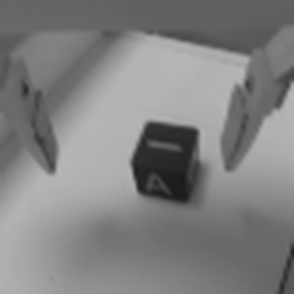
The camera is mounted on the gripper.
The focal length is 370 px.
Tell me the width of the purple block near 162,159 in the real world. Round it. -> 4 centimetres
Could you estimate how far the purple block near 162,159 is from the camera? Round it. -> 22 centimetres
